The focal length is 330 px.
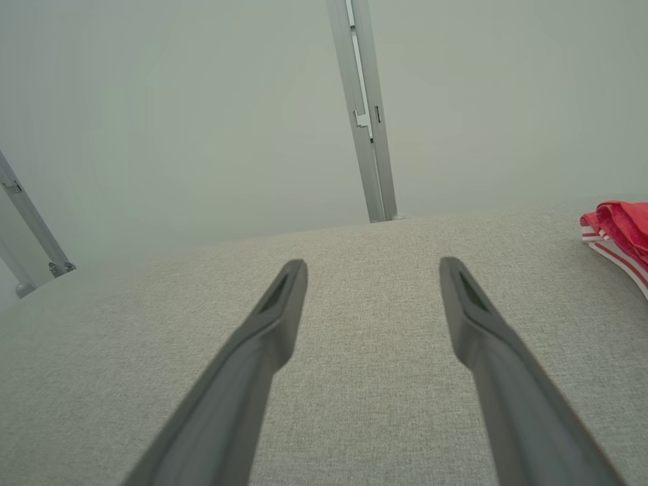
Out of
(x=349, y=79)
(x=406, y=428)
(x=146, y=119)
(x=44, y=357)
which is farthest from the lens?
(x=146, y=119)

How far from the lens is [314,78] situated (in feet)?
1.96

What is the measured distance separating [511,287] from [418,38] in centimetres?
44.6

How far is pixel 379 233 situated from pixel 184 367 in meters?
0.27

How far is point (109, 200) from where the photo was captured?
86.2 centimetres

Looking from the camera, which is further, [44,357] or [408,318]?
[44,357]

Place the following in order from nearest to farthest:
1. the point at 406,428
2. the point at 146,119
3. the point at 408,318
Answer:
the point at 406,428 < the point at 408,318 < the point at 146,119

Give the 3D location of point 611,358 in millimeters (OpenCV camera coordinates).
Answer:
(199, 81, 206)

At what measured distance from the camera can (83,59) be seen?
693 mm

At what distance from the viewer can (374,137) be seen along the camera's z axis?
0.62 m

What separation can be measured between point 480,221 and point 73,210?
99.2 centimetres

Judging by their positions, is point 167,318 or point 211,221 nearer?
point 167,318

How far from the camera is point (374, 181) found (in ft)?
2.17

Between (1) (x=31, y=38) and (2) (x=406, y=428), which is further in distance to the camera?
(1) (x=31, y=38)

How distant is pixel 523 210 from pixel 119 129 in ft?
2.64

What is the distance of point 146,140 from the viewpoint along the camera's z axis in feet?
2.45

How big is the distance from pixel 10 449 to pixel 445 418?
0.35 metres

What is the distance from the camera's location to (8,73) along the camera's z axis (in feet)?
2.46

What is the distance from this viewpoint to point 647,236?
0.727 feet

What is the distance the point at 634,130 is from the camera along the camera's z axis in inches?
19.43

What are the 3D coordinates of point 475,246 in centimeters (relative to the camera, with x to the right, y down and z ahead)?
(17.1, 0.4, 35.9)

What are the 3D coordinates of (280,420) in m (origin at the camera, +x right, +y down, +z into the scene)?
(-0.031, 0.127, 0.240)

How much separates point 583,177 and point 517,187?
0.12 m
